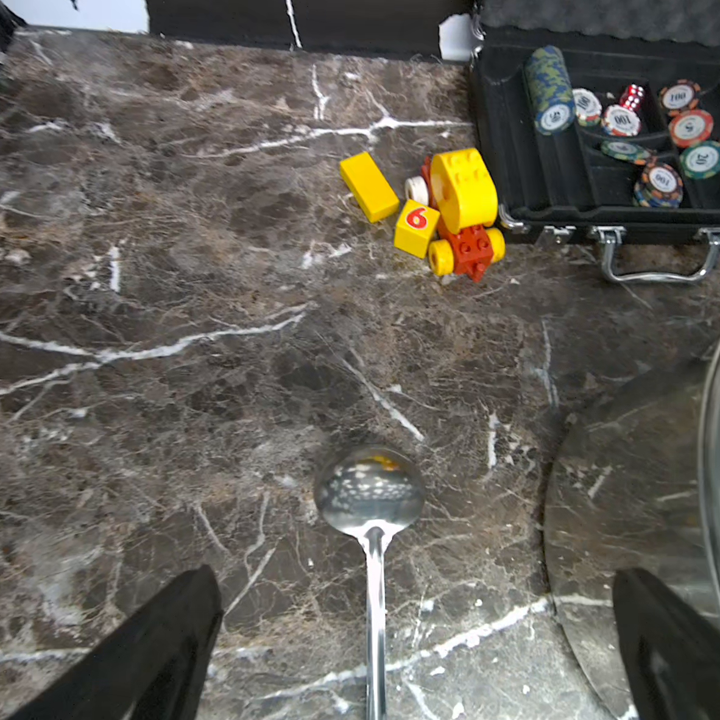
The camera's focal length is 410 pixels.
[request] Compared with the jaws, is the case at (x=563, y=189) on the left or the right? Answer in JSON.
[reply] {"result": "right"}
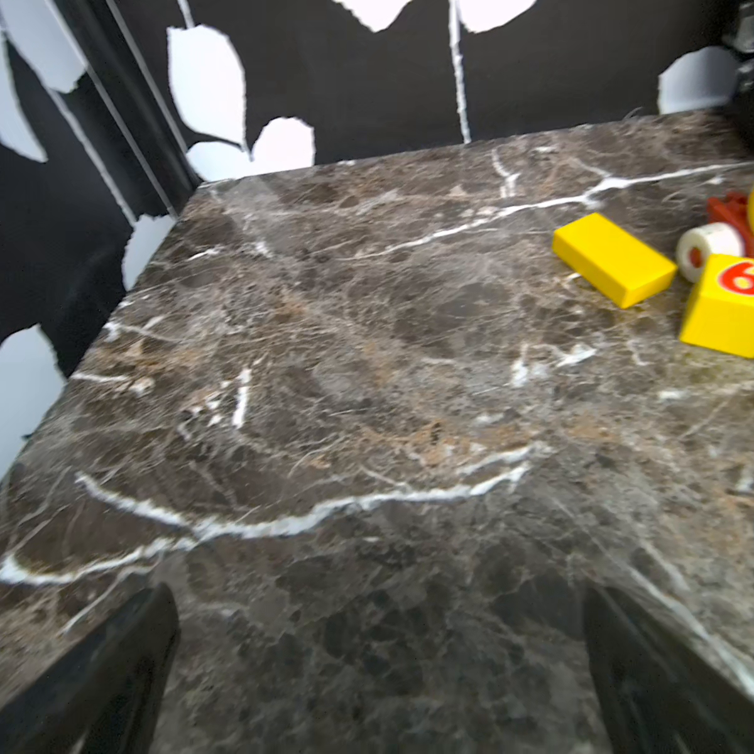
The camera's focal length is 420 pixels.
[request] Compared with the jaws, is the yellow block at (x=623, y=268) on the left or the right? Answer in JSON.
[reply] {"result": "right"}
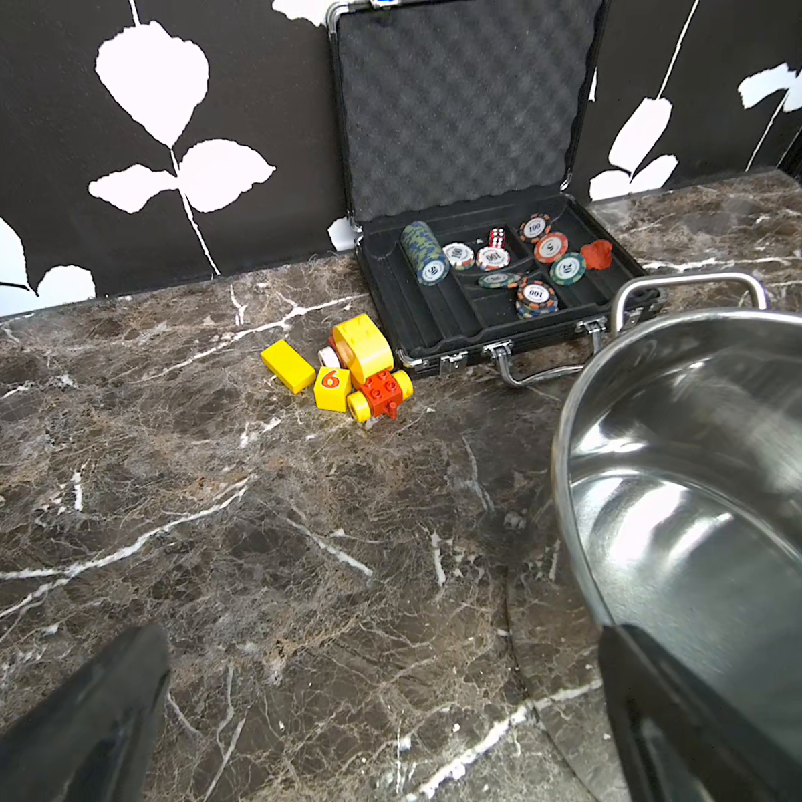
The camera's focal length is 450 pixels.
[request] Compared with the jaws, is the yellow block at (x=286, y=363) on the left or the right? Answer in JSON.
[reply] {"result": "left"}
